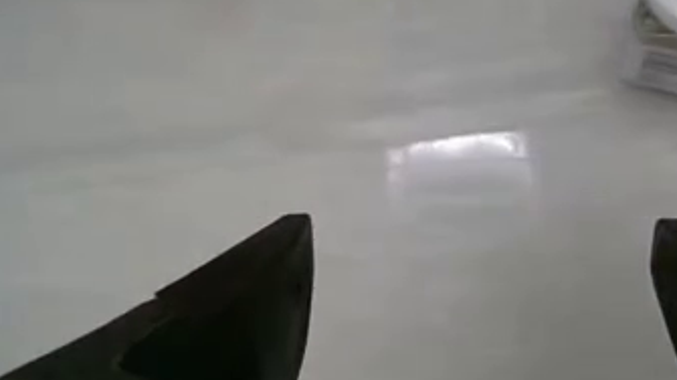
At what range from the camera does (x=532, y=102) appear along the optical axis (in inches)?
11.40

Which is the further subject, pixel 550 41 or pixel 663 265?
pixel 550 41

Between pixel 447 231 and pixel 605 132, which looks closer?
pixel 605 132

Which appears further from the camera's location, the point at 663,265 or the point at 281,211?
the point at 281,211

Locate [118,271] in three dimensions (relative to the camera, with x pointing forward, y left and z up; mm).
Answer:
(368, 114, -42)

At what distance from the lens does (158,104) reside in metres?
0.366

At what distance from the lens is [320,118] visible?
0.329m

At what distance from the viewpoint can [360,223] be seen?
31.8cm

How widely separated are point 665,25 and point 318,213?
18.5 cm

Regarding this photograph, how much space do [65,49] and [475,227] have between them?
25.8 cm

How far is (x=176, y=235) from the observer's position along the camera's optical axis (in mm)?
356

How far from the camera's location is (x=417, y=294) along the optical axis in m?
0.305

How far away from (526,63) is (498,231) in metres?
0.078

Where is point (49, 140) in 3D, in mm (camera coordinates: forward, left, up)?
(391, 161, 29)

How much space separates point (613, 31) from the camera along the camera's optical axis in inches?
10.91

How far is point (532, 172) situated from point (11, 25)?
1.047 ft

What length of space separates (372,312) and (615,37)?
0.169 m

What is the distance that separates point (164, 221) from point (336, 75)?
11.9cm

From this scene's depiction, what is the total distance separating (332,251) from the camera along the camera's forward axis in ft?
1.059

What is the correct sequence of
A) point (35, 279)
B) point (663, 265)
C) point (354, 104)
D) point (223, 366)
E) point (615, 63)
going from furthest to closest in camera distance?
point (35, 279)
point (354, 104)
point (615, 63)
point (663, 265)
point (223, 366)

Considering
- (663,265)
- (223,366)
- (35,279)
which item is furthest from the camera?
(35,279)

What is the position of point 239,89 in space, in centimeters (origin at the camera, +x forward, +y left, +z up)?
(34.8, 5.0, 5.3)

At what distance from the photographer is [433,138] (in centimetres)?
30.6
